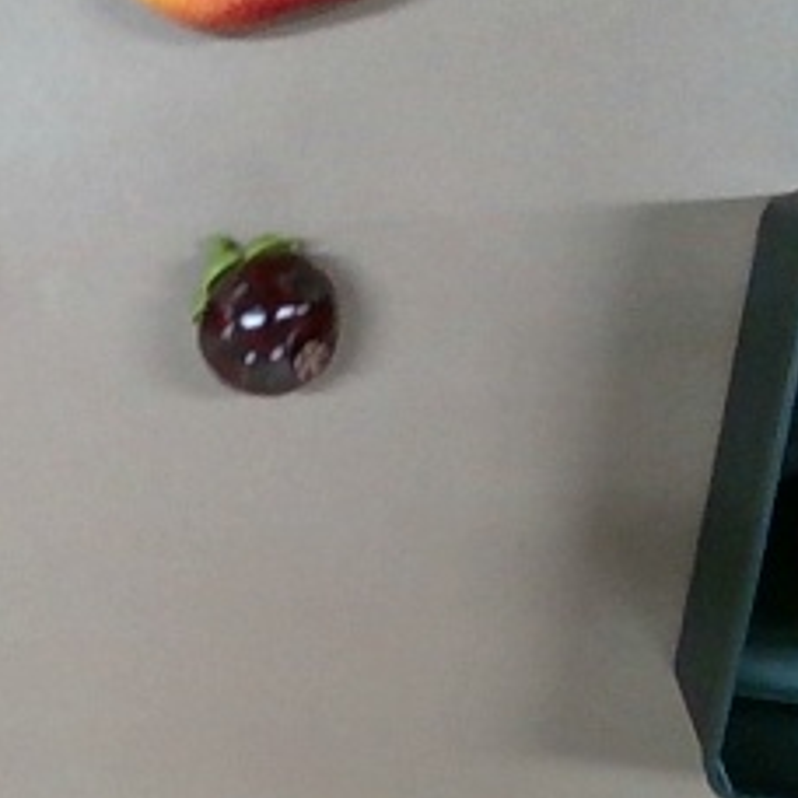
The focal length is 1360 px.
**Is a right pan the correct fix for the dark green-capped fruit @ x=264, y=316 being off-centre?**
No

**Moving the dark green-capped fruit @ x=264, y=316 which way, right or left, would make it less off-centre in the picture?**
Right

